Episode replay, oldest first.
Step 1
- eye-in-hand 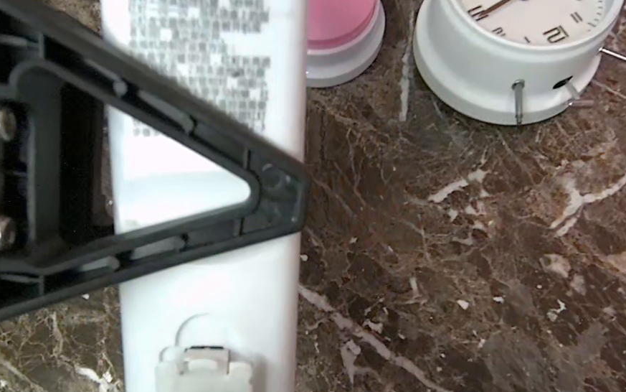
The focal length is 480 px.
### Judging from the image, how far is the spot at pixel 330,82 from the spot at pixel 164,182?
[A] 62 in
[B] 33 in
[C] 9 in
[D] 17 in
C

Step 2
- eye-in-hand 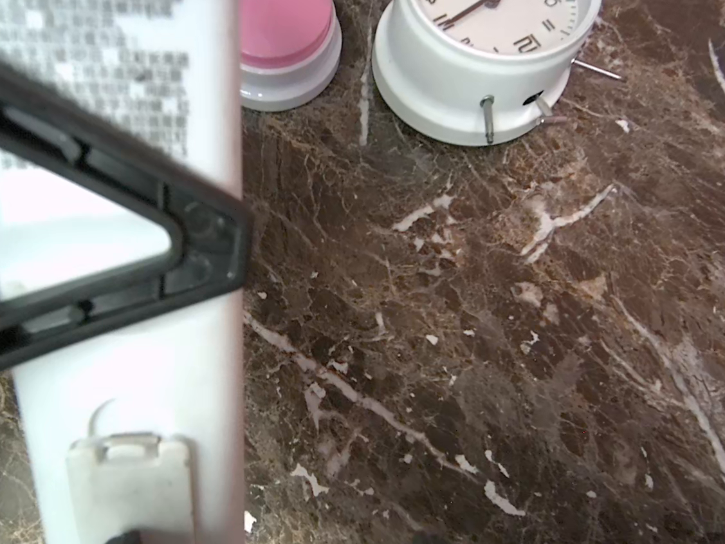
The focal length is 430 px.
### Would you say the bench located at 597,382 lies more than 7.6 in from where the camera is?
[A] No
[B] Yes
B

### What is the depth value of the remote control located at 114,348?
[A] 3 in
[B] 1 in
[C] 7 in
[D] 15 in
A

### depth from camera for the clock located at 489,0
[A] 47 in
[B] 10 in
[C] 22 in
B

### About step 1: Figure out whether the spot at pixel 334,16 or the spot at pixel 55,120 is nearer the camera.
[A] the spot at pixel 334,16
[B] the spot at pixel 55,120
B

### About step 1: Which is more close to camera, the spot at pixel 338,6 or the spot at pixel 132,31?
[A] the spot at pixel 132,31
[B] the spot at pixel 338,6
A

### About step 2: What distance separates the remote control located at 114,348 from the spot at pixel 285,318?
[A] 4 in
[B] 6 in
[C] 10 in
B

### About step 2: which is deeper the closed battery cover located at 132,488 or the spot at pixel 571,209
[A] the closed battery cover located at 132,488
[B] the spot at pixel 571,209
B

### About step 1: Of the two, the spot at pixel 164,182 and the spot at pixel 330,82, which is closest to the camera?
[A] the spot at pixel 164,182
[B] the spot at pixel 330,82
A

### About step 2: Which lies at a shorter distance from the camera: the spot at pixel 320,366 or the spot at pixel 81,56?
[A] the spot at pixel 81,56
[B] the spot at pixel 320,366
A

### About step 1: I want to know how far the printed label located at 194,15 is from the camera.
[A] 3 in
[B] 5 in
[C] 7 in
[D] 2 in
B

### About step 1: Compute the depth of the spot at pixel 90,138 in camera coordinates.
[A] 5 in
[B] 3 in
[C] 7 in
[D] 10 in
A

